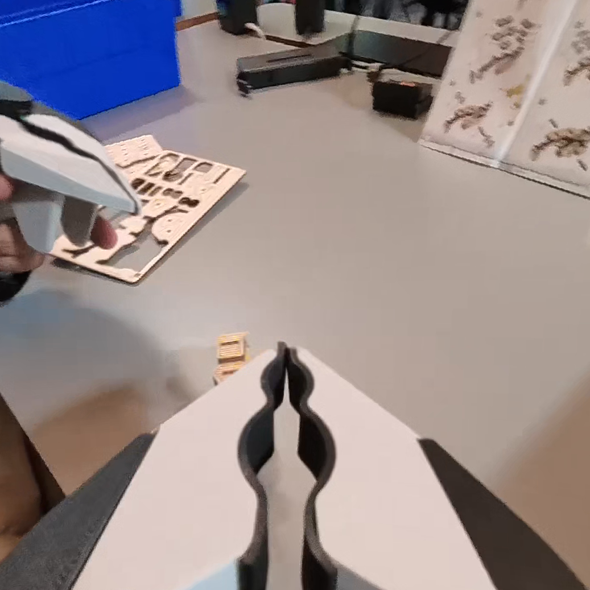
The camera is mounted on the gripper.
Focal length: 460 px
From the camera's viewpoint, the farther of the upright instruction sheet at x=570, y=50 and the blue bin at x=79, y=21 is the blue bin.
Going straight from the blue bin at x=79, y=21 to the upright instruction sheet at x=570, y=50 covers 48.5 cm.
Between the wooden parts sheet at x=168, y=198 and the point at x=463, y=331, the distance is 27.6 cm.
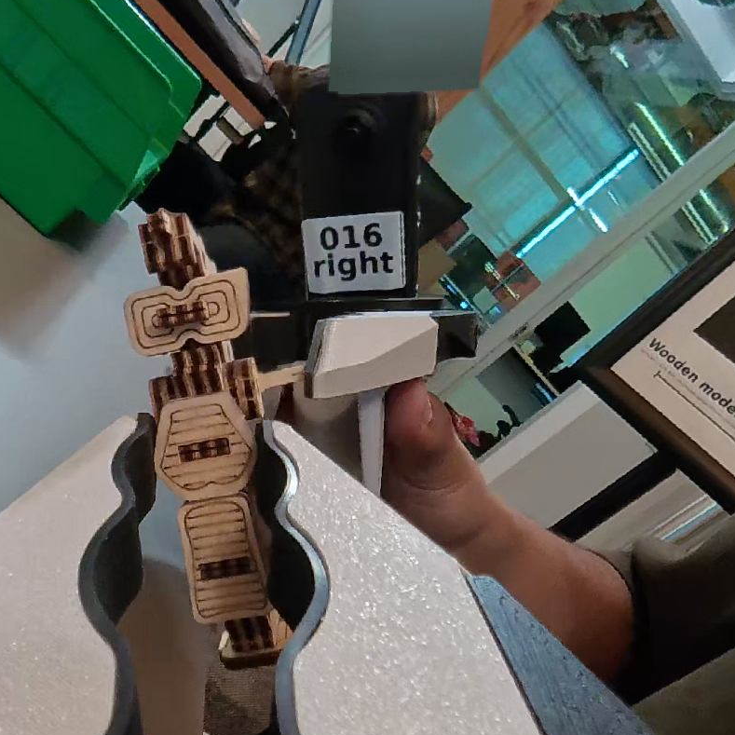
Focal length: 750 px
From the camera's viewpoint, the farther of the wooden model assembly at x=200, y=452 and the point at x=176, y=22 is the point at x=176, y=22.
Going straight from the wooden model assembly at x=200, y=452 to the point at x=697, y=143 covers 556.6 cm.
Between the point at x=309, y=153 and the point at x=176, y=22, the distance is 143.0 cm.
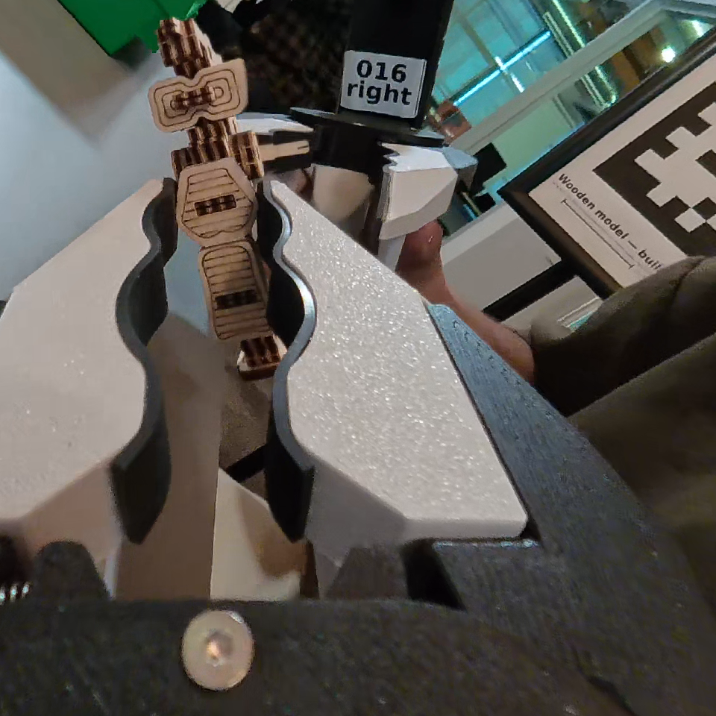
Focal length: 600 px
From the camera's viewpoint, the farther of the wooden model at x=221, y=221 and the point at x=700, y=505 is the point at x=700, y=505.
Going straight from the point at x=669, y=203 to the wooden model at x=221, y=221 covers 70.1 cm.
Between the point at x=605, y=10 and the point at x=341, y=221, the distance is 528.6 cm.
